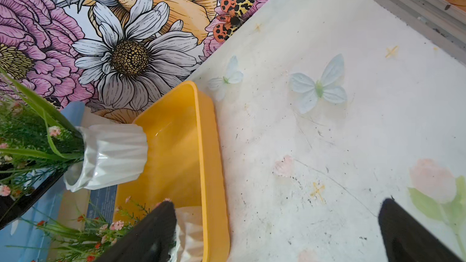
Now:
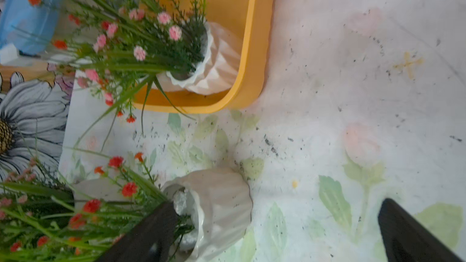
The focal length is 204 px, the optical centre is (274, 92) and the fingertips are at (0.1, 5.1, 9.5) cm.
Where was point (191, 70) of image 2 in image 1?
[167, 258]
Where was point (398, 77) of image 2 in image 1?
[316, 202]
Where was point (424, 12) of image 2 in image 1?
[313, 152]
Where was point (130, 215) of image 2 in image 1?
out of view
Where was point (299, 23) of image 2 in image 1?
[244, 178]
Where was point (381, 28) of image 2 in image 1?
[294, 169]
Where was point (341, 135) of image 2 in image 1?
out of view
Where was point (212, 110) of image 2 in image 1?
out of view
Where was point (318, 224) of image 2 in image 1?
out of view
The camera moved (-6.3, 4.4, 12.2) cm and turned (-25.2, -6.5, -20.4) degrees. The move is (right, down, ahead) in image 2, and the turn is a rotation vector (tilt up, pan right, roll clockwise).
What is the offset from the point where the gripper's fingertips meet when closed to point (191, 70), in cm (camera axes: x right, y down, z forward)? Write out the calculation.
In image 1: (167, 258)
Lens distortion: small, but non-square pixels can throw off triangulation
Estimated depth ≈ 24.5 cm
Right of the camera = (x − centre x) × depth / focal length = (191 − 274) × 24.5 / 204 = -10.0 cm
Down from the camera = (y − centre y) × depth / focal length = (70 − 92) × 24.5 / 204 = -2.6 cm
From the fingertips = (right, down, depth) − fingertips = (-10.0, -2.6, 24.5) − (0.1, 5.1, 9.5) = (-10.1, -7.7, 15.0) cm
Would closing now pinch that exact spot? no
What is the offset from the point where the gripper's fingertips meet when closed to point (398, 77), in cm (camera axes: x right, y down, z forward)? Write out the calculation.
In image 1: (316, 202)
Lens distortion: small
Corrected for the turn = (316, 202) rotated by (25.2, 6.5, 20.4) degrees = (311, 116)
Shift in x = 311 − 398 = -87 px
Pixels from centre = 311 − 274 = 37 px
Depth = (focal length × move right − pixels from centre × move ahead) / shift = (204 × (-6.3) − 37 × 12.2) / (-87) = (-1285.2 − 451.4) / (-87) = -1736.6 / (-87) = 20.0 cm
Right of the camera ≈ 12.1 cm
Down from the camera ≈ -1.3 cm
From the fingertips = (right, down, depth) − fingertips = (12.1, -1.3, 20.0) − (0.1, 5.1, 9.5) = (12.0, -6.4, 10.5) cm
Would closing now pinch that exact spot? no
